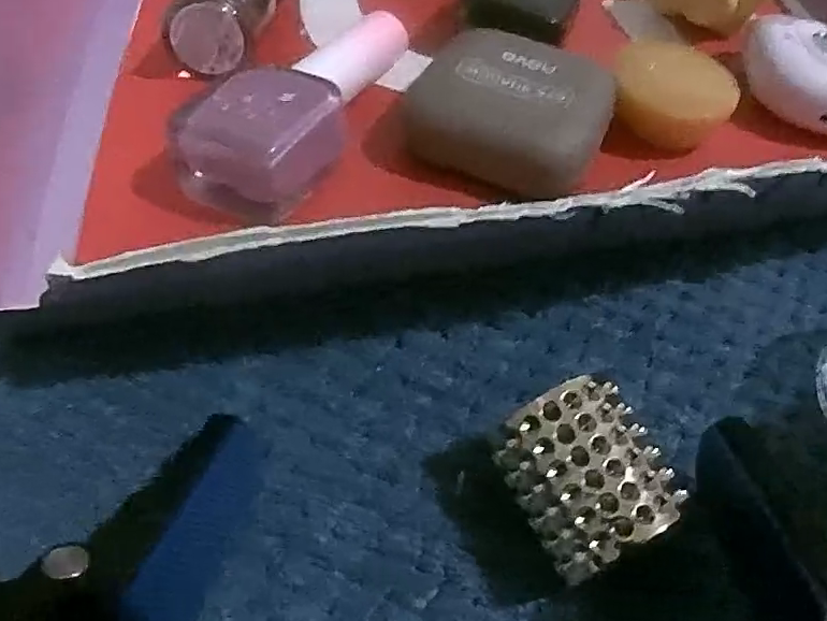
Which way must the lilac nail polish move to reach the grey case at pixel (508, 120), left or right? right
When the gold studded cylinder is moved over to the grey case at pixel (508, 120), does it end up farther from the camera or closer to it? farther
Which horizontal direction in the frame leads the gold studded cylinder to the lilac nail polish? left
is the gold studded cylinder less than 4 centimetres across yep
